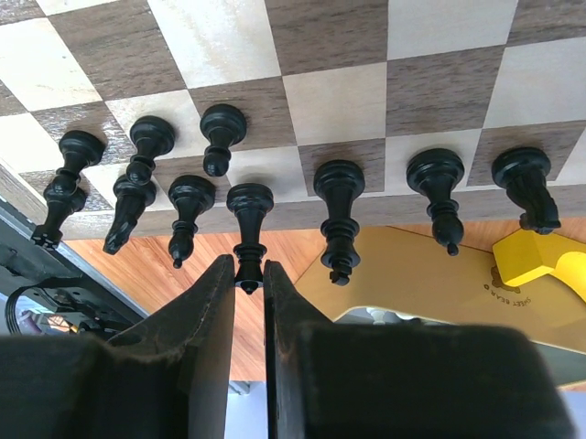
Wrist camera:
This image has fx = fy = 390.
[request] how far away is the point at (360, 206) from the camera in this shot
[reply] 171 mm, roughly.
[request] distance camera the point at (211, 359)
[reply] The depth is 82 mm.
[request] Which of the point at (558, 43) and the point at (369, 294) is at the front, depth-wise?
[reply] I'd say the point at (558, 43).
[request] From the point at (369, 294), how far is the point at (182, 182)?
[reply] Around 104 mm, point to point.
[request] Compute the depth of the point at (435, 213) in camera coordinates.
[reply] Somewhere near 135 mm.
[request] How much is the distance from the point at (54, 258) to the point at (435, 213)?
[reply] Just about 271 mm.
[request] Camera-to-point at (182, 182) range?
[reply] Maybe 156 mm.
